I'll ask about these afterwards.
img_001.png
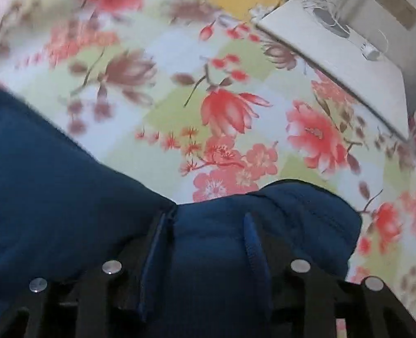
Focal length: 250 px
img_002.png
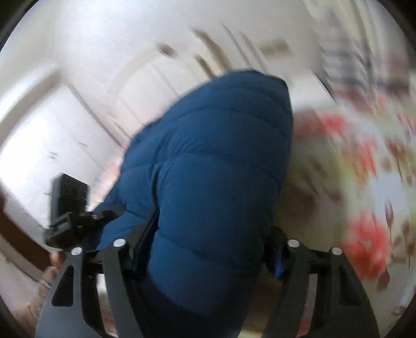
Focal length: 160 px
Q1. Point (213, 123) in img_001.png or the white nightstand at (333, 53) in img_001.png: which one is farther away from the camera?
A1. the white nightstand at (333, 53) in img_001.png

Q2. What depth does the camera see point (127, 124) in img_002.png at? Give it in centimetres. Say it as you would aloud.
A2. one hundred fifty-six centimetres

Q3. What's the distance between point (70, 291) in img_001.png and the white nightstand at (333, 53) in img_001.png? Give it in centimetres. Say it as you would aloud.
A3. sixty-nine centimetres

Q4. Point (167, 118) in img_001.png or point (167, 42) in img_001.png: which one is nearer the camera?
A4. point (167, 118) in img_001.png

